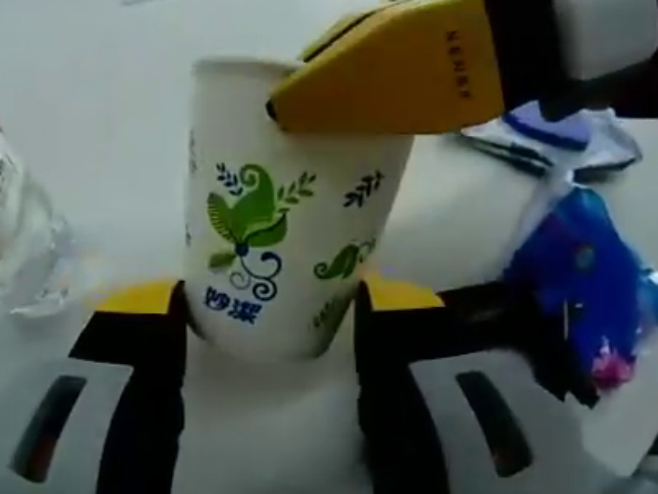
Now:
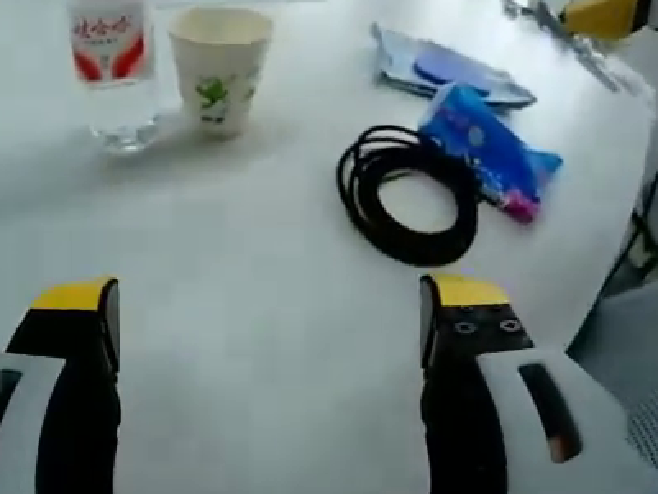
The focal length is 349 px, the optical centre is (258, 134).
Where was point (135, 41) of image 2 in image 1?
out of view
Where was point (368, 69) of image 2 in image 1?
hidden
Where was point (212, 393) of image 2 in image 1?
out of view
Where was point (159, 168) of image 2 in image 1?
hidden
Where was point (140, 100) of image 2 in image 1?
[13, 280]
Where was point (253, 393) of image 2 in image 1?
out of view
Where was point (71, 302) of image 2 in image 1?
on the gripper
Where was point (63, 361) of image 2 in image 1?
on the gripper
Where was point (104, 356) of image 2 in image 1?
on the gripper
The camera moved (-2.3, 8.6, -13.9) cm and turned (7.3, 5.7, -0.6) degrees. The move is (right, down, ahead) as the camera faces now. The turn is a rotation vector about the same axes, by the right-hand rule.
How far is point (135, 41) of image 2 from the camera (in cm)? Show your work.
Same point in image 1: out of view, so can't triangulate
Estimated depth ≈ 19.0 cm
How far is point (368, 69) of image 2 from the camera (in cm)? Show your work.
Same point in image 1: hidden, so can't triangulate
Estimated depth ≈ 37.7 cm
